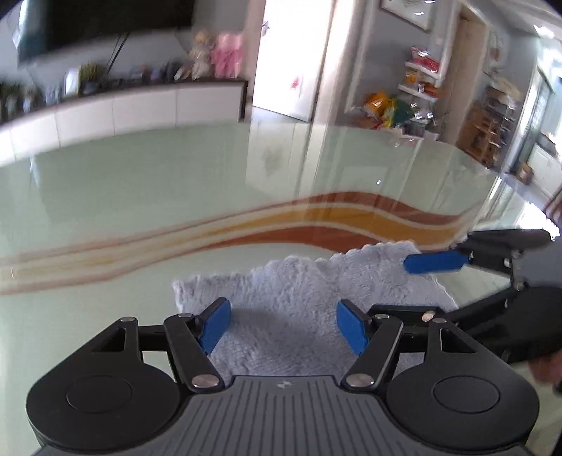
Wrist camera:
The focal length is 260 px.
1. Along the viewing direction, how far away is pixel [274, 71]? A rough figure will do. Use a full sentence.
Seen from the camera, pixel [274, 71] lies at a depth of 2.14 m.
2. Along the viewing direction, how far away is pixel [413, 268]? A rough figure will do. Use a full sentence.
Seen from the camera, pixel [413, 268] lies at a depth of 0.22 m.
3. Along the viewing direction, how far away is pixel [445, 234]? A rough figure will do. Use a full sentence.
Seen from the camera, pixel [445, 234] lies at a depth of 0.28 m.
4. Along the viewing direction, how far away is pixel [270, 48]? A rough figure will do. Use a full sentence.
Seen from the camera, pixel [270, 48] lies at a depth of 2.02 m.
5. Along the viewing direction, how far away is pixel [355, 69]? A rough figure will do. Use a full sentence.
Seen from the camera, pixel [355, 69] lies at a depth of 1.71 m.
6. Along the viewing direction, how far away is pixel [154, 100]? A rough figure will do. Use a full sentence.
Seen from the camera, pixel [154, 100] lies at a depth of 1.14 m.
